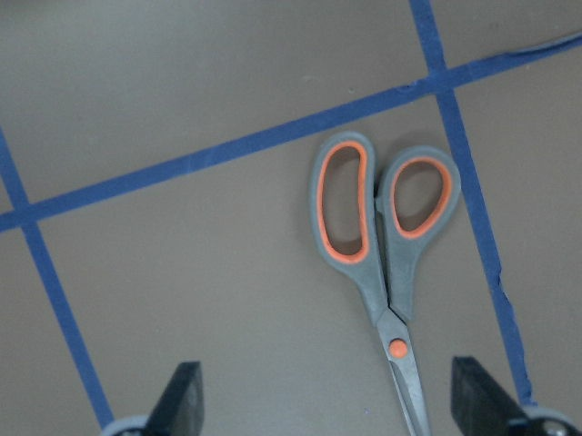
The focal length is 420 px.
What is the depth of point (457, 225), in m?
0.229
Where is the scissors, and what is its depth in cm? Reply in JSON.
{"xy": [385, 288], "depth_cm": 22.8}
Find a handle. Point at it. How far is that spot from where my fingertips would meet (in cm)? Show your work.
Where the fingertips would meet: at (324, 371), depth ≈ 16.0 cm
Handle: at (362, 267), depth ≈ 22.4 cm
Forward = object depth − fingertip depth = 22.4 − 16.0 = 6.4 cm
Right of the fingertips ≈ 2.5 cm
Down from the fingertips ≈ -3.2 cm
Total distance = √(forward² + right² + down²) = √(6.4² + 2.5² + (-3.2)²) = 7.6 cm
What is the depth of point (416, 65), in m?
0.219
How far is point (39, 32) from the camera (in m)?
0.226
